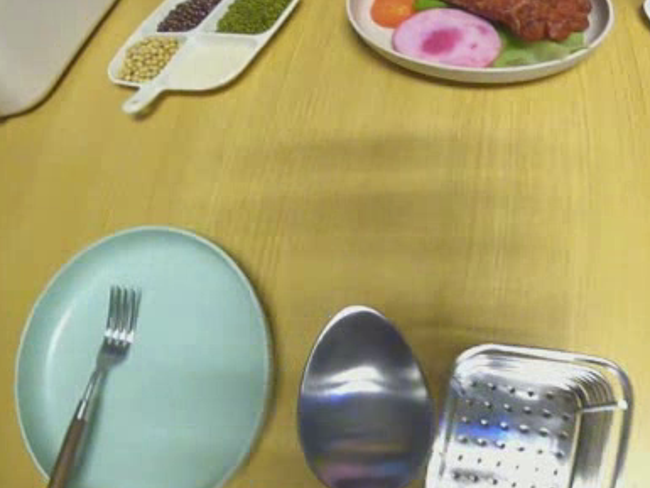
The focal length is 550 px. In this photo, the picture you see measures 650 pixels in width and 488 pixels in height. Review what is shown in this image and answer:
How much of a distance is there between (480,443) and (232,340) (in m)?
0.163

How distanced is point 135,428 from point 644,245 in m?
0.345

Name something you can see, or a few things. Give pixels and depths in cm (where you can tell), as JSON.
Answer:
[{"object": "white toaster", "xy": [7, 21]}, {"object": "pale green plate", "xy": [189, 428], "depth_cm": 31.7}, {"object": "fork", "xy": [88, 407], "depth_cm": 33.7}, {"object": "metal spoon", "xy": [365, 411], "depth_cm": 14.2}, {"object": "perforated metal cutlery holder", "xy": [525, 463], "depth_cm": 25.3}]

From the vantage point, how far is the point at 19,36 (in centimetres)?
43.1

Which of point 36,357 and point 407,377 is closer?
point 407,377

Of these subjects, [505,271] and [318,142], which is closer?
[505,271]

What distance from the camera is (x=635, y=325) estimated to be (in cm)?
27.5

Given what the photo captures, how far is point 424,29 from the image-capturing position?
38.7 centimetres

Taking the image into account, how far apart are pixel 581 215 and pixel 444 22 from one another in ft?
0.652

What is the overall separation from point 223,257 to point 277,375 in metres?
0.090

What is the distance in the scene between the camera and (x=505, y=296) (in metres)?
0.304

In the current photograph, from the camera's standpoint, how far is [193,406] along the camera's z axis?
323 millimetres

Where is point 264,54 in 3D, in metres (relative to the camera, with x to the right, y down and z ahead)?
(-0.052, -0.184, 0.437)

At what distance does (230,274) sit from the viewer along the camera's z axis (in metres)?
0.343

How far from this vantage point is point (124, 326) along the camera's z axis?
0.358 m

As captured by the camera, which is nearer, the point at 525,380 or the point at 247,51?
the point at 525,380

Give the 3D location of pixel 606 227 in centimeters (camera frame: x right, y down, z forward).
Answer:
(16.7, -2.0, 30.4)

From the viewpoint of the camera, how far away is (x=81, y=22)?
1.654 ft
